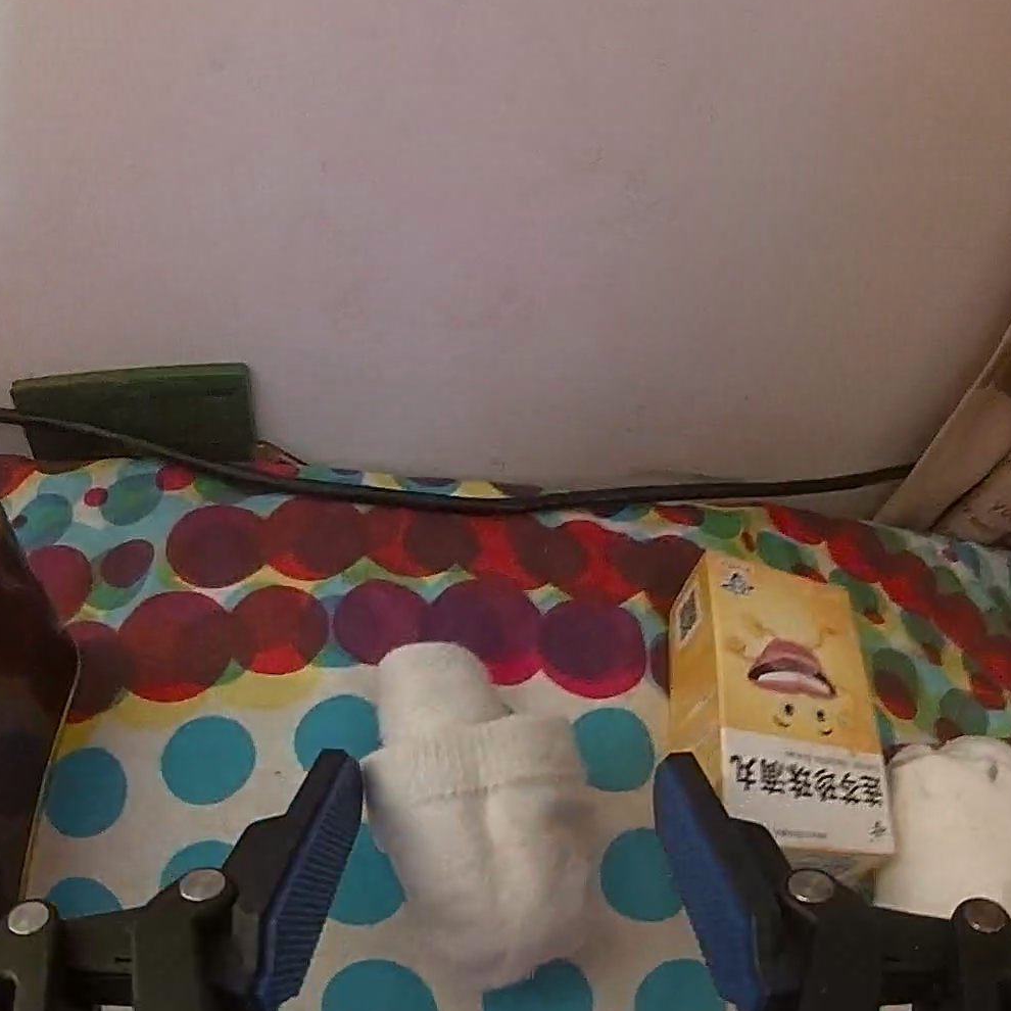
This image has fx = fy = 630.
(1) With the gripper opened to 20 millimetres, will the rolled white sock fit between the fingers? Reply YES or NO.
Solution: NO.
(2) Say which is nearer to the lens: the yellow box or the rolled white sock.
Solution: rolled white sock
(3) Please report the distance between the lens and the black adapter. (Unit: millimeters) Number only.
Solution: 185
